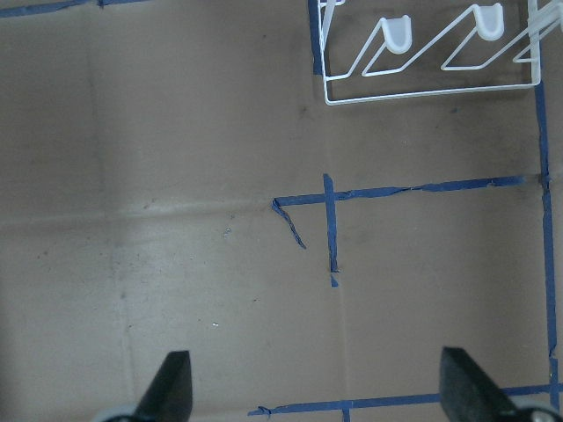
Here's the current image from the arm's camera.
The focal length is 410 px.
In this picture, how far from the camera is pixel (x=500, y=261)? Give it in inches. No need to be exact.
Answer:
about 18 in
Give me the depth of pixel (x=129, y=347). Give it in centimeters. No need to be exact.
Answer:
about 47 cm
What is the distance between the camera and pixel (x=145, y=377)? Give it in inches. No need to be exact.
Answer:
about 19 in
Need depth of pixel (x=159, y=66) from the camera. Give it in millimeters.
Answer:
about 452 mm
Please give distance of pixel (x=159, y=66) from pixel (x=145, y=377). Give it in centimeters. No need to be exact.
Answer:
about 36 cm
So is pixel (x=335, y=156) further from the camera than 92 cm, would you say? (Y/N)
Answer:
N
